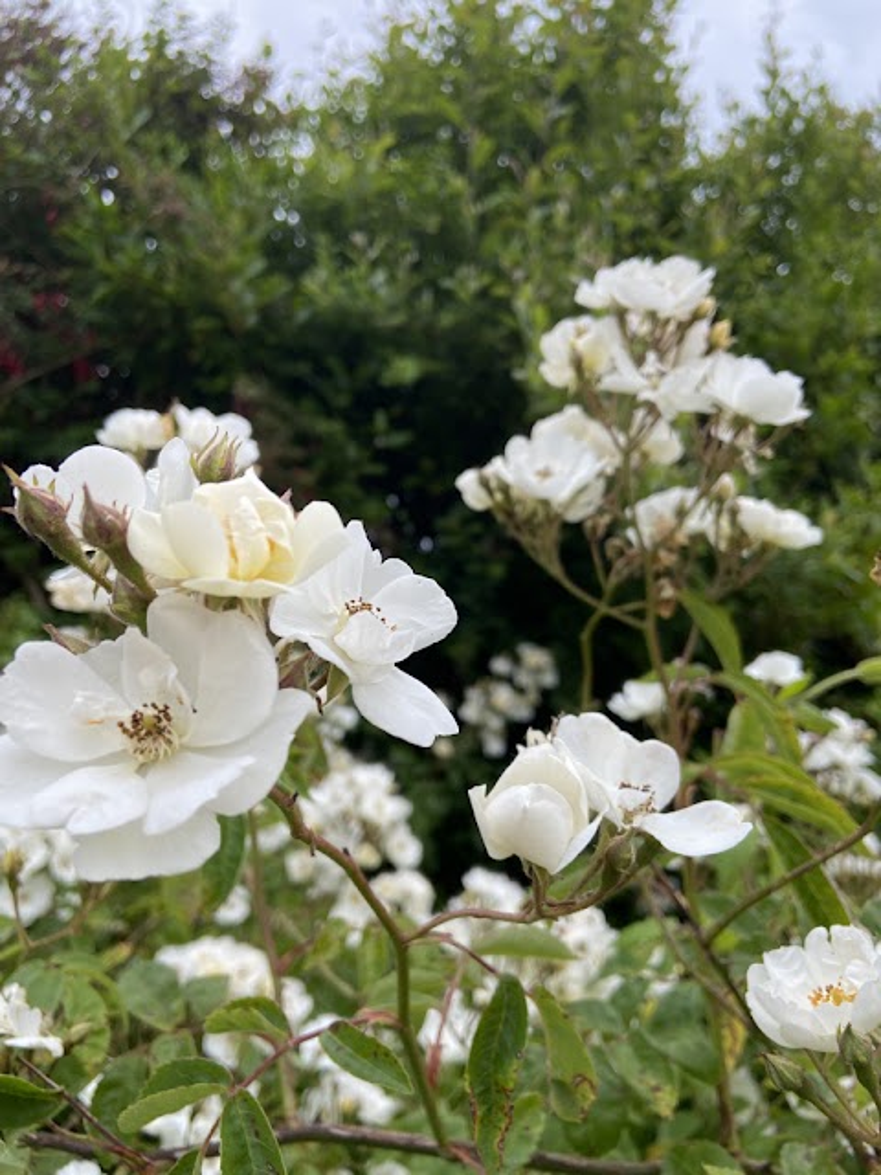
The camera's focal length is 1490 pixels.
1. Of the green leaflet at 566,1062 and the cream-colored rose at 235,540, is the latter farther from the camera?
No.
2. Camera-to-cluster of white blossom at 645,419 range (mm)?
The estimated depth of the cluster of white blossom at 645,419 from the camera is 561 mm.
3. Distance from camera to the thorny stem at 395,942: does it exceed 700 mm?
No.
